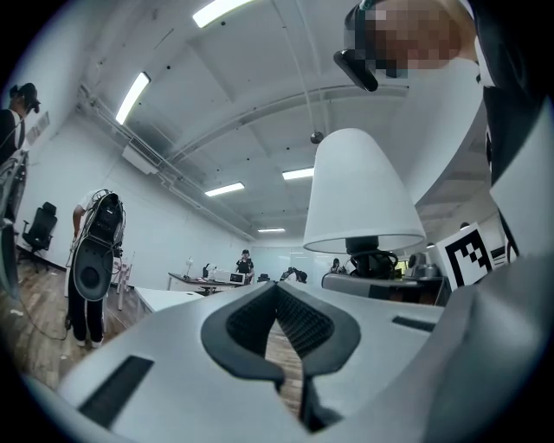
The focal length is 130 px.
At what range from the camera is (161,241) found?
9.546 ft

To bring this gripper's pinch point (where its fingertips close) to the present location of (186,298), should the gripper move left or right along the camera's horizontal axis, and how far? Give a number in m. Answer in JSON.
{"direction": "left", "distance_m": 0.750}

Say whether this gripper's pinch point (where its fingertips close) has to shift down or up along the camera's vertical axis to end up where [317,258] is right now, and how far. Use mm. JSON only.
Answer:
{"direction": "down", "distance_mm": 1591}

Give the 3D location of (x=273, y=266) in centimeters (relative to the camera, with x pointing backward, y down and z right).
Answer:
(-588.0, 210.3, -18.4)

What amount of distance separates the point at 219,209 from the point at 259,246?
2.707 metres

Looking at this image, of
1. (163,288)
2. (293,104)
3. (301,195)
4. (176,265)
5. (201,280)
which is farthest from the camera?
(301,195)

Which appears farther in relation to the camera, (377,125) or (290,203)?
(290,203)

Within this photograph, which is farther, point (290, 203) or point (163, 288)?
point (290, 203)

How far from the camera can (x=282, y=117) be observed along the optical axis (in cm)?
201.9

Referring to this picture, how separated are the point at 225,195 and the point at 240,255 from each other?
3013 millimetres

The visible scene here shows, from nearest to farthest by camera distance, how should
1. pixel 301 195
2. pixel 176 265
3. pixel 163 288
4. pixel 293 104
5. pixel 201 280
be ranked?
pixel 293 104, pixel 201 280, pixel 163 288, pixel 176 265, pixel 301 195

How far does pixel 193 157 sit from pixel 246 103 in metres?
2.063

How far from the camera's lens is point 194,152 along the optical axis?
2.747 m

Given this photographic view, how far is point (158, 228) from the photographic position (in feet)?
9.407

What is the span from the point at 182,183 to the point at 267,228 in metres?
3.829

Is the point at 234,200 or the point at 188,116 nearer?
the point at 188,116

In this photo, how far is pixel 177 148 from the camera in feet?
7.837

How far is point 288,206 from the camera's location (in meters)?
5.217

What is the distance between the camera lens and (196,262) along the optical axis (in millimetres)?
3881

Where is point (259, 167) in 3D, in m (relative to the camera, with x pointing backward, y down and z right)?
(-3.317, -1.426, -0.473)

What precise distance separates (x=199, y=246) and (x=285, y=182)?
140.55 inches

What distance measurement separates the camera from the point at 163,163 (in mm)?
2459

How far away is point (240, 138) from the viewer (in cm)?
246.2

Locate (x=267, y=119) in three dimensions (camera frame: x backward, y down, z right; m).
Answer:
(-2.074, -1.882, -0.170)

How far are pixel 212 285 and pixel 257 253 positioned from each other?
4.307 metres

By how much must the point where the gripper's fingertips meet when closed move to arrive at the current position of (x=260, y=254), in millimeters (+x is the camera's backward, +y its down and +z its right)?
(-6158, 1615, -839)

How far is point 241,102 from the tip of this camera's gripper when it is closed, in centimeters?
258.8
